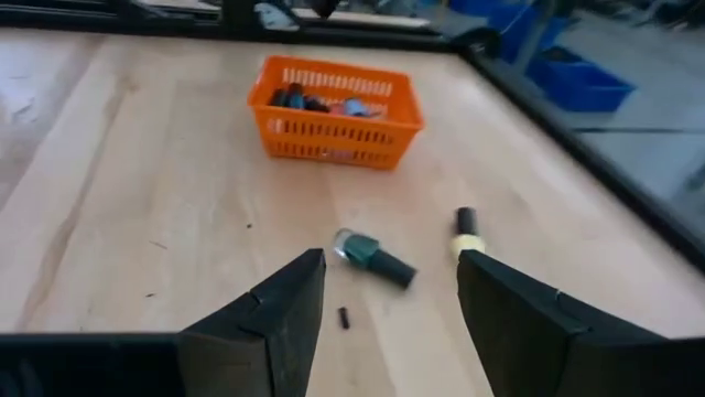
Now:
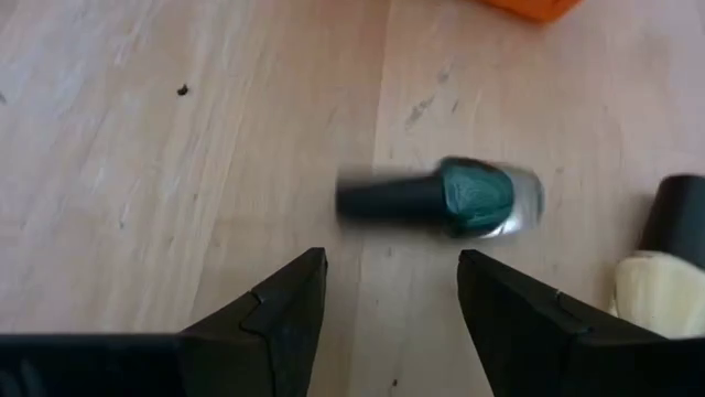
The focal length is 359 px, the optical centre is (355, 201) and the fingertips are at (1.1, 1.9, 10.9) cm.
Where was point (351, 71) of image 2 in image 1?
[319, 204]
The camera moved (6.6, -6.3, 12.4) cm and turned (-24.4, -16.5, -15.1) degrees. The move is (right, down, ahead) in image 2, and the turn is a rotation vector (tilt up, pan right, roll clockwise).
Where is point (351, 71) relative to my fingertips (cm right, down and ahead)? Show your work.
Same point in image 1: (319, 204)
Lens distortion: small
Corrected for the turn = (319, 204) rotated by (24.4, 16.5, 15.1) degrees = (448, 45)
Disparity in x = 448 - 351 = 97 px
Pixels from centre = 448 - 355 = 93 px
Depth = (focal length · move right - pixels from centre · move ahead) / disparity = (359 · 6.6 - 93 · 12.4) / 97 = (2369.4 - 1153.2) / 97 = 1216.2 / 97 = 12.5 cm
Right of the camera = (x - centre x) · depth / focal length = (351 - 355) · 12.5 / 359 = -0.1 cm
Down from the camera = (y - centre y) · depth / focal length = (71 - 201) · 12.5 / 359 = -4.5 cm
Offset = (right, down, depth) - fingertips = (-0.1, -4.5, 12.5) - (1.1, 1.9, 10.9) = (-1.2, -6.4, 1.6) cm
If I closed now, would that point be between the fingertips? no
